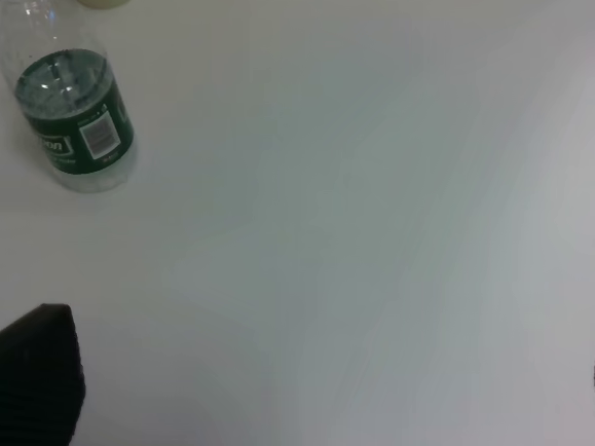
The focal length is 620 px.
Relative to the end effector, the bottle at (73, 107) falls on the left.
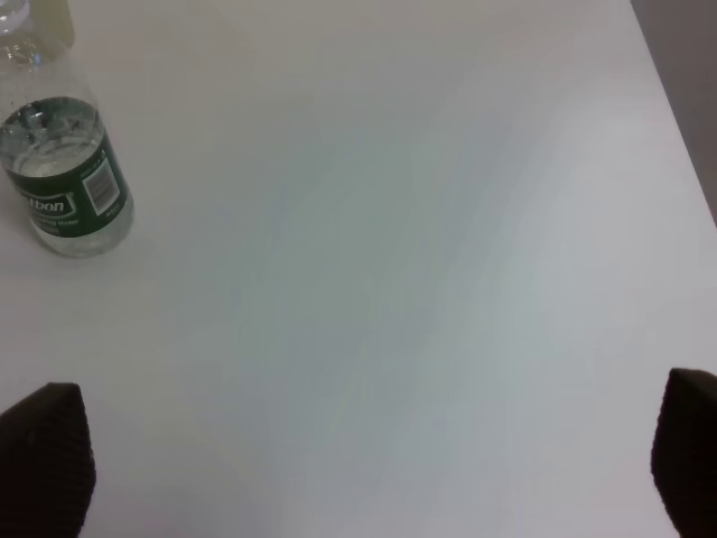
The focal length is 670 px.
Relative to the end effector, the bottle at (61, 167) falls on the left.
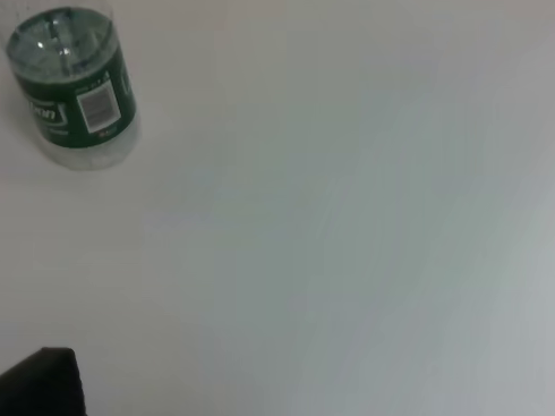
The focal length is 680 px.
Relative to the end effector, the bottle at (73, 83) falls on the left.
